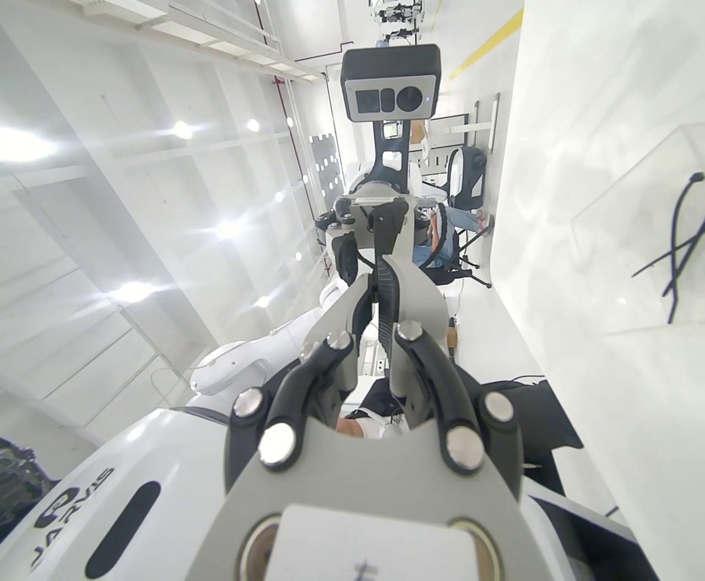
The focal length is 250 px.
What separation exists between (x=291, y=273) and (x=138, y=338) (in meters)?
2.727

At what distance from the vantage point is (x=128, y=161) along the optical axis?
308.3 cm

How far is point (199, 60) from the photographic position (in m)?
3.962

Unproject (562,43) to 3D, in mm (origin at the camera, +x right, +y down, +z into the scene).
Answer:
(198, -240, 258)

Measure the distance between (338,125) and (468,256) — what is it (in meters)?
4.767

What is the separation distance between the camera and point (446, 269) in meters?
2.520

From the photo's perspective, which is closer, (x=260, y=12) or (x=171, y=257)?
(x=171, y=257)

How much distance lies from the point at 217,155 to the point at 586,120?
17.004ft

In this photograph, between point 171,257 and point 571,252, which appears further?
point 171,257

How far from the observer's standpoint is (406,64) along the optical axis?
15.9cm

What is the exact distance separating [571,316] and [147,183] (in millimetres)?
4557

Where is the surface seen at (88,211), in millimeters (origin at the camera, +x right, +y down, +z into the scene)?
(-3491, -738, 3004)

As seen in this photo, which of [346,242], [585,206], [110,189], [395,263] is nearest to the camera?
[395,263]

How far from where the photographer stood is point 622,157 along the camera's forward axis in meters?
0.188

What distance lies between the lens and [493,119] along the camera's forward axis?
2251 millimetres

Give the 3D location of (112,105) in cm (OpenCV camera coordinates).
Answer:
(-319.5, -203.8, 299.0)

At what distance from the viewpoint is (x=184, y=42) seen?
3640mm

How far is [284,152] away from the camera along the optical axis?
18.396 ft

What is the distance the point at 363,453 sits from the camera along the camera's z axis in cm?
5.7

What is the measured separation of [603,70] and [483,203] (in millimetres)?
2718

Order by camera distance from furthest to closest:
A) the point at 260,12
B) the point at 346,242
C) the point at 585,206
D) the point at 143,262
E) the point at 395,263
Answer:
1. the point at 260,12
2. the point at 143,262
3. the point at 585,206
4. the point at 346,242
5. the point at 395,263

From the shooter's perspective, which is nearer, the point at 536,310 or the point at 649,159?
the point at 649,159

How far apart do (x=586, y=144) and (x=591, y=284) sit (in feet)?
0.423
